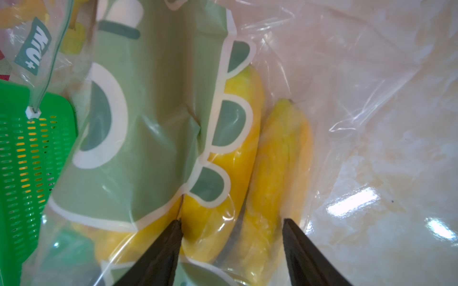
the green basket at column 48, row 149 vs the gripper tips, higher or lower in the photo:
higher
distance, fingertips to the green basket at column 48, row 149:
296 millimeters
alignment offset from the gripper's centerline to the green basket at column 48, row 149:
left by 261 millimeters and down by 27 millimeters
